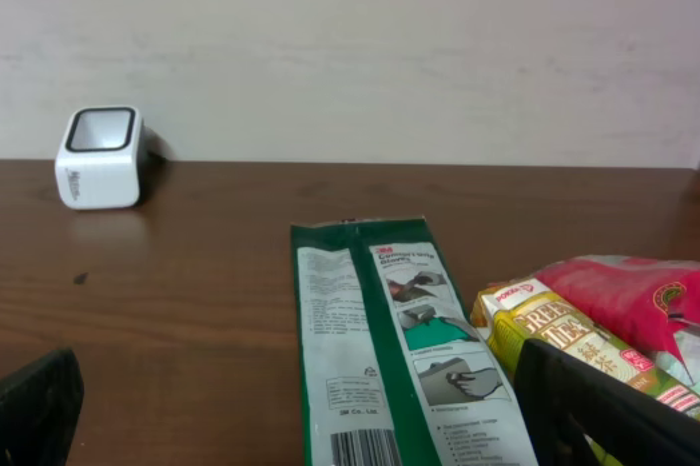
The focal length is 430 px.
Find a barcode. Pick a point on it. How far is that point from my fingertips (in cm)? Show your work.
Where the fingertips would meet: at (288, 384), depth ≈ 9.5 cm
Barcode: at (364, 447), depth ≈ 23.9 cm
Forward = object depth − fingertip depth = 23.9 − 9.5 = 14.4 cm
Right of the fingertips ≈ 4.2 cm
Down from the fingertips ≈ 8.9 cm
Total distance = √(forward² + right² + down²) = √(14.4² + 4.2² + 8.9²) = 17.4 cm
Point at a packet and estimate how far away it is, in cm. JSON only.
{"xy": [410, 406], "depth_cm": 26.2}
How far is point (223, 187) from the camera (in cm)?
55.3
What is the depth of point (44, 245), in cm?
44.0
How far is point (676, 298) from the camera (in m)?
0.266
